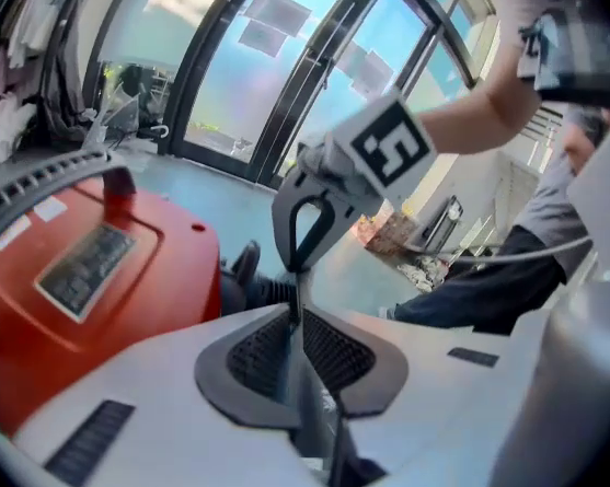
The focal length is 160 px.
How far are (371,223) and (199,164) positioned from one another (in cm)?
156.8

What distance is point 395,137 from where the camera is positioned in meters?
0.100

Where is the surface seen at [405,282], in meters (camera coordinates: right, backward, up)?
(0.932, -1.408, -0.374)

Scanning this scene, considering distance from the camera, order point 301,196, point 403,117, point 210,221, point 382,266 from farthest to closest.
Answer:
point 382,266
point 210,221
point 301,196
point 403,117

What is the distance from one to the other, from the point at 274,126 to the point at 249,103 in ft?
0.862

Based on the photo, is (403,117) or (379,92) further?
(379,92)

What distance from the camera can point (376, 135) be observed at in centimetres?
10.0

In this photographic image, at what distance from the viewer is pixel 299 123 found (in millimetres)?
1128

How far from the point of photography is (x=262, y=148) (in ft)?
3.840

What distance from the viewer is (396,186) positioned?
0.120 metres

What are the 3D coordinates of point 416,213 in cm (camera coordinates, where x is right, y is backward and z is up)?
(127.4, -168.0, 31.7)

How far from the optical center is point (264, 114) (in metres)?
1.022

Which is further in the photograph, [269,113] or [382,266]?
[382,266]

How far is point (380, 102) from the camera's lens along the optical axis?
0.090 metres

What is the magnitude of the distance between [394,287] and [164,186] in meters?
1.706

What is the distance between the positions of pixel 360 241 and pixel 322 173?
1.484m

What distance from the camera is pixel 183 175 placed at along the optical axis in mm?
869

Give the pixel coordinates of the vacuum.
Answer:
(90, 277)
